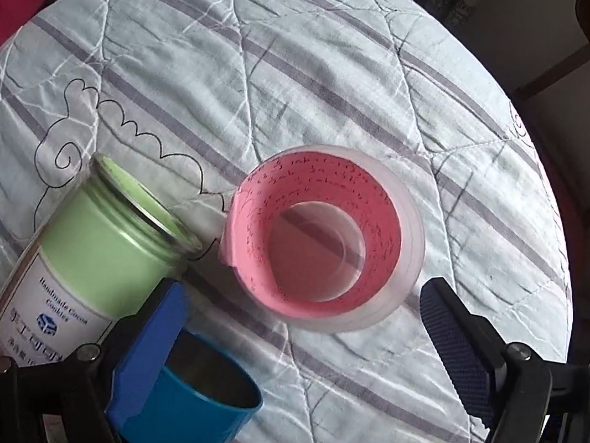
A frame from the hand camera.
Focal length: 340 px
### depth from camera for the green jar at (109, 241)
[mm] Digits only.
114

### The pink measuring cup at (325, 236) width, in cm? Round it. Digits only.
7

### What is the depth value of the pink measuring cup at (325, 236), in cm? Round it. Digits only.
18

